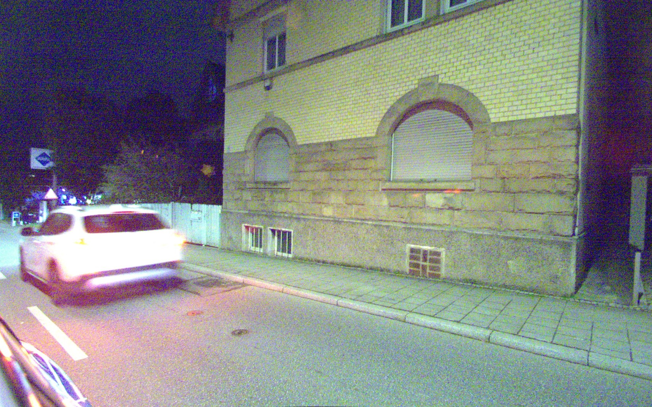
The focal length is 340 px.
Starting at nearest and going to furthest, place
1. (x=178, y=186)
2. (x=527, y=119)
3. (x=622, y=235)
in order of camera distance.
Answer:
1. (x=527, y=119)
2. (x=622, y=235)
3. (x=178, y=186)

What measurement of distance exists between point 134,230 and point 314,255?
4.38m

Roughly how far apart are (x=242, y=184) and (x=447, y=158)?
6.12 metres

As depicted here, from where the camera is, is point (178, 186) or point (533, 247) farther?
point (178, 186)

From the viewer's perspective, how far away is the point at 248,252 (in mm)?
10086

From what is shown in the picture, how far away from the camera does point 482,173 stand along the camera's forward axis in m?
5.77

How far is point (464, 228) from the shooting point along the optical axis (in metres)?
5.92

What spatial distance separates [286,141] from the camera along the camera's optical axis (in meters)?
9.33

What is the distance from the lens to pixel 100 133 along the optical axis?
30.9 metres

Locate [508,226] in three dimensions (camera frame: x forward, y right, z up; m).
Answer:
(5.50, 3.04, -0.38)

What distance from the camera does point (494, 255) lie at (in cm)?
555

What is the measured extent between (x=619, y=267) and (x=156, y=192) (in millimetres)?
17821

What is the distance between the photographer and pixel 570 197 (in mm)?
4951

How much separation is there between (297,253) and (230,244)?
9.70 feet

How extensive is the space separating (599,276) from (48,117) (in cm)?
3416

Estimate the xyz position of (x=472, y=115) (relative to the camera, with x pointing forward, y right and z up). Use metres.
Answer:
(5.95, 2.66, 1.48)

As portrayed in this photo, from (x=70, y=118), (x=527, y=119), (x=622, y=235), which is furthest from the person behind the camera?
(x=70, y=118)

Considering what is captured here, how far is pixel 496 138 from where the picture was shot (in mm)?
5608

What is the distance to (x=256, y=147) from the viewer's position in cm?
1015

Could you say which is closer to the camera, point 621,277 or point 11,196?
point 621,277

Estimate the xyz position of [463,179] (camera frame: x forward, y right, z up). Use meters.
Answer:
(6.13, 2.59, 0.40)

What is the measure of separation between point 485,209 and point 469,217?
0.91 ft
